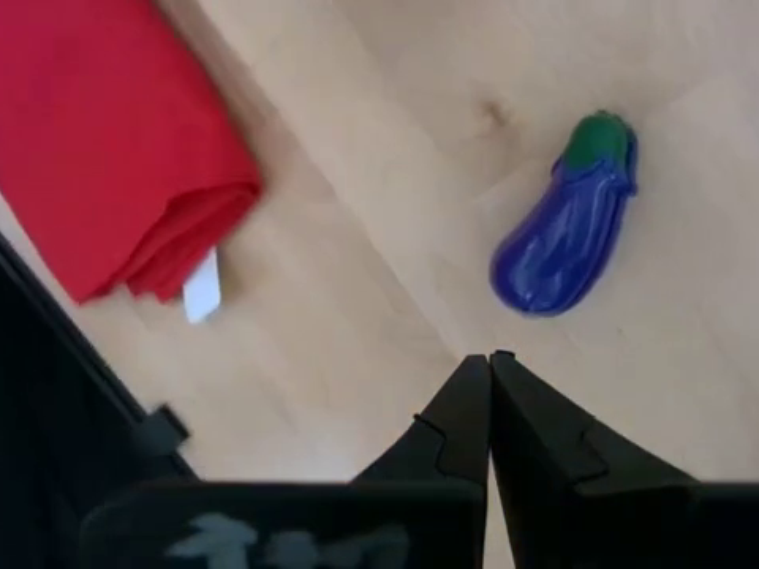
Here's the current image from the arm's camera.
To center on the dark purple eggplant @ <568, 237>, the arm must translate right.
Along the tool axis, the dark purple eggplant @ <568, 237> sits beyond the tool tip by 6.4 cm.
